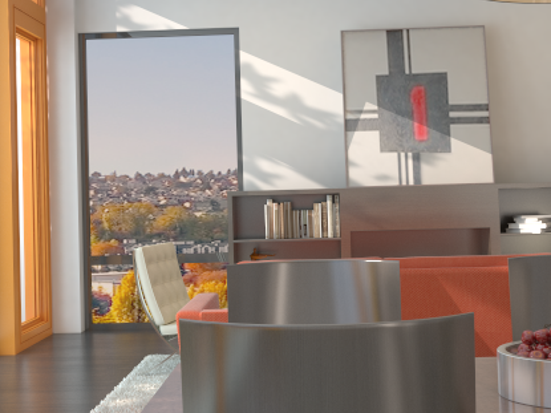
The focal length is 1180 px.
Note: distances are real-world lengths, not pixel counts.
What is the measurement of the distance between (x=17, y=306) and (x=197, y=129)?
7.58 feet

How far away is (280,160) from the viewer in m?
10.1

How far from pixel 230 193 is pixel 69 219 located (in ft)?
5.04

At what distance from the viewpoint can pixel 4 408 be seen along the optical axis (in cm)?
655

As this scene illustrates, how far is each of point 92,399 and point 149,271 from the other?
96 centimetres

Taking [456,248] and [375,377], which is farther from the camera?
[456,248]

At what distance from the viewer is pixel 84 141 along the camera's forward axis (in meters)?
10.2

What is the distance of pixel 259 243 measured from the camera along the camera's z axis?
9947 millimetres

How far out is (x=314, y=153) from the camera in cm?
1007

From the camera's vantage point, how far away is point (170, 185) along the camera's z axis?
1019 centimetres

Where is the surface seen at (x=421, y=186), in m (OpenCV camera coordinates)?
(1.15, -0.16, 9.37)

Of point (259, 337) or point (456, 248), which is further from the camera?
point (456, 248)

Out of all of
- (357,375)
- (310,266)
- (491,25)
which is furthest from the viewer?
(491,25)

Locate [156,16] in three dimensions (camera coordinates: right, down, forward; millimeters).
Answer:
(-1035, -1644, 10096)

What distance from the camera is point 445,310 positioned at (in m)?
5.24

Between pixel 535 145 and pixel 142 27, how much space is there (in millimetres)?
3504

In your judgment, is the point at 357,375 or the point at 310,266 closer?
the point at 357,375

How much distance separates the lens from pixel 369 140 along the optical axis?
32.0ft

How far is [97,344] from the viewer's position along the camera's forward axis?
921cm

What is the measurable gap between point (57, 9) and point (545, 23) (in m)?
4.16

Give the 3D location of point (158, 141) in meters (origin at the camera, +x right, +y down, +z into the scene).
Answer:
(-1.02, -0.57, 10.18)

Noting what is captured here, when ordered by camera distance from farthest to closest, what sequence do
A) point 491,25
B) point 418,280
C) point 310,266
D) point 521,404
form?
point 491,25 > point 418,280 > point 310,266 > point 521,404

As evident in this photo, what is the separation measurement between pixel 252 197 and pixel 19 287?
2.15 meters
